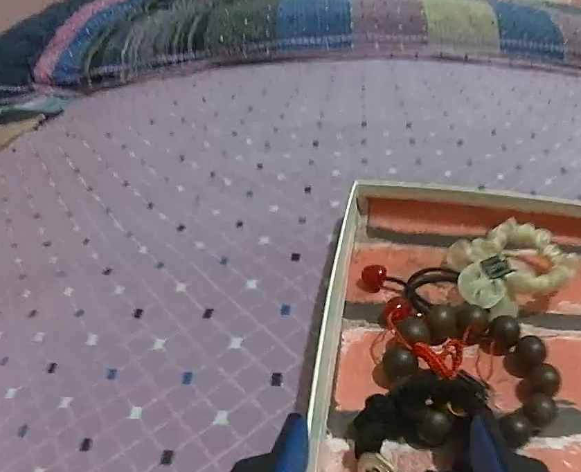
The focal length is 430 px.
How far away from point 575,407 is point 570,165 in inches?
12.68

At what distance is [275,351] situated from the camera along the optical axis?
9.21 inches

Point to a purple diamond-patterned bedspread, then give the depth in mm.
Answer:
(109, 284), 307 mm

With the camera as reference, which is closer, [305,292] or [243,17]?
[305,292]

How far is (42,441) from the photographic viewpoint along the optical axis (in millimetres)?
197

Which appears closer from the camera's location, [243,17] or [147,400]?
[147,400]

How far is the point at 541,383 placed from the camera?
6.76 inches

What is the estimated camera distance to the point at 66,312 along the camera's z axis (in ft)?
0.945

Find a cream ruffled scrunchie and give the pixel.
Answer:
(514, 264)

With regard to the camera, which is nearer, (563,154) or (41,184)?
(563,154)

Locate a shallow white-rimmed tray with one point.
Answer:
[325,340]

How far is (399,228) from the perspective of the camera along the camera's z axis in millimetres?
313

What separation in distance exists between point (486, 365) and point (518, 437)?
0.178 ft

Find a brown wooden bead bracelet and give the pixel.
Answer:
[514, 367]

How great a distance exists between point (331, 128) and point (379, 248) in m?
0.243

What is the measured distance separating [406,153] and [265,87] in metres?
0.359

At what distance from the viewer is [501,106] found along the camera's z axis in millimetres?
560

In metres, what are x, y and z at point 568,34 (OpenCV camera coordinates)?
(0.602, -0.509, 0.764)

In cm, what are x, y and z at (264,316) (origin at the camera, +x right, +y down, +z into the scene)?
(-1.7, 4.9, 25.8)

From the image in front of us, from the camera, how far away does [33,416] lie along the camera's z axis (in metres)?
0.212

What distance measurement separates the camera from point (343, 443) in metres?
0.180
